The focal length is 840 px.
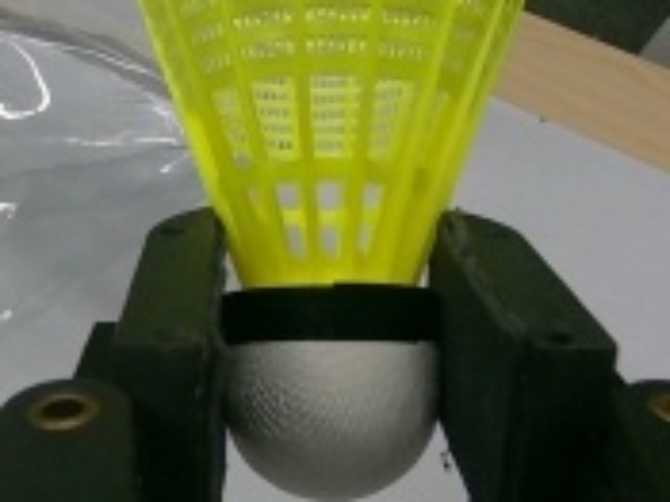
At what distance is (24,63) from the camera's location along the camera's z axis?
375mm

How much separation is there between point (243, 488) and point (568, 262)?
151 millimetres

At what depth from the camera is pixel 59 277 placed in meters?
0.306

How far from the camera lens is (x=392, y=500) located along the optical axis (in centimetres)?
26.3

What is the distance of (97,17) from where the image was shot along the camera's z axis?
0.399 m

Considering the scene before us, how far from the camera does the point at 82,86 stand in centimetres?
36.8

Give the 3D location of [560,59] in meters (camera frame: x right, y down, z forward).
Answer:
(0.115, -0.099, 0.437)

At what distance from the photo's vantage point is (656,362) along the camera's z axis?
301 mm

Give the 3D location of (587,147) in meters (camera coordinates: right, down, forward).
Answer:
(0.107, -0.044, 0.366)

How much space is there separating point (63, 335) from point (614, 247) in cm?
21.1

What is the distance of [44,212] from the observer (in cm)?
32.3

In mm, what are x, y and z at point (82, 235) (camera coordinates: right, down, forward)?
(-99, -6, 318)

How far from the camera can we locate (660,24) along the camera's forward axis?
4.859 feet

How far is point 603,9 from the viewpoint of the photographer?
150.0 cm
